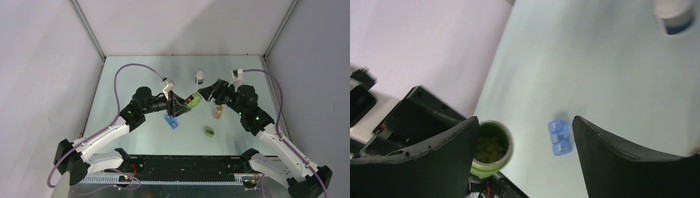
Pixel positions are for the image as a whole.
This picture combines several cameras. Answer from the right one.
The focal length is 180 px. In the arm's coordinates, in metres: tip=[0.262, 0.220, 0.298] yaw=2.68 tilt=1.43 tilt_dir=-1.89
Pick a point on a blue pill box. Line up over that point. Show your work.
Blue pill box: at (558, 137)
Where the gripper would land: (633, 158)
Error right in the image ≈ -0.148 m
Error up in the image ≈ 0.066 m
Image right, in the arm's axes = (cos(yaw), sin(yaw)) = (cos(2.68), sin(2.68)) = (-0.895, 0.445)
Image up, in the arm's axes = (-sin(yaw), cos(yaw)) = (-0.445, -0.895)
Move = error right · image right + error up · image up = -0.148 · (-0.895, 0.445) + 0.066 · (-0.445, -0.895) = (0.103, -0.125) m
Target = tip + move = (0.262, 0.220) + (0.103, -0.125) = (0.365, 0.095) m
Distance to move = √(0.103² + (-0.125)²) = 0.162 m
Lined up already (within 0.02 m)? 0.162 ≥ 0.02, so no
